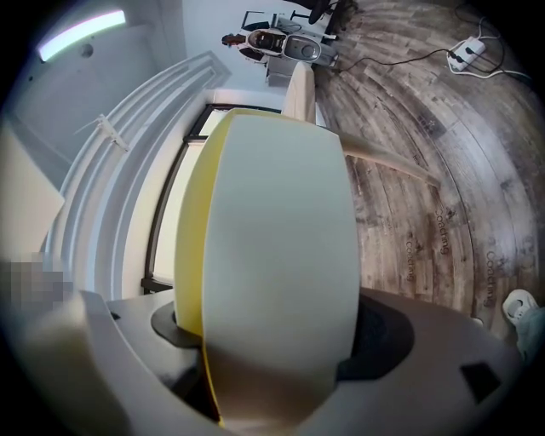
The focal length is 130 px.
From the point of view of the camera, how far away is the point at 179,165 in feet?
3.991

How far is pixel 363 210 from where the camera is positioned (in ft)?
2.831

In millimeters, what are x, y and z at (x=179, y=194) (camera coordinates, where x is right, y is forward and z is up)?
(-992, 1152, 263)

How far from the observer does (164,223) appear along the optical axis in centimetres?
104.3

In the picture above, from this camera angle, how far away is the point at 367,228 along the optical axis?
808mm

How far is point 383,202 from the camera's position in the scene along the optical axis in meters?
0.687

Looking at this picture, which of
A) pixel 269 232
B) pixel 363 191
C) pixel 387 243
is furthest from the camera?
pixel 363 191

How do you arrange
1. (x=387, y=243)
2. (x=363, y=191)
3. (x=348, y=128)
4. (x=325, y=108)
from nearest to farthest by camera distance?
(x=387, y=243)
(x=363, y=191)
(x=348, y=128)
(x=325, y=108)

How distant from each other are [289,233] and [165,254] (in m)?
1.410

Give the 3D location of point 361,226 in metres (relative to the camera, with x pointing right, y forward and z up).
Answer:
(0.661, 0.866, -0.055)

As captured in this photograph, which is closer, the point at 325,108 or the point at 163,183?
the point at 163,183

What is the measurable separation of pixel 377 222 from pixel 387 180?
0.950 ft

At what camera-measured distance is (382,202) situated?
69.4 centimetres

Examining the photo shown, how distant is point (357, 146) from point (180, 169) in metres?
1.650

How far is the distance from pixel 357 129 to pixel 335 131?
1.093 metres

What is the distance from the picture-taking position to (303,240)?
0.198 ft

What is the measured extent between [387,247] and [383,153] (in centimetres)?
65.6

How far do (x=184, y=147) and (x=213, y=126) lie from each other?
51.9cm

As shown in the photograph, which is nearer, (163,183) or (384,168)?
(384,168)

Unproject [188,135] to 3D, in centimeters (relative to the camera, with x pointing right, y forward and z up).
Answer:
(-108.5, 128.1, 106.5)

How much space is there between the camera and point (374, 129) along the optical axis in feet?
2.319

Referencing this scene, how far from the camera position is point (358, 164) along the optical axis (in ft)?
3.011

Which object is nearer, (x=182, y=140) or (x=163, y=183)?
(x=163, y=183)
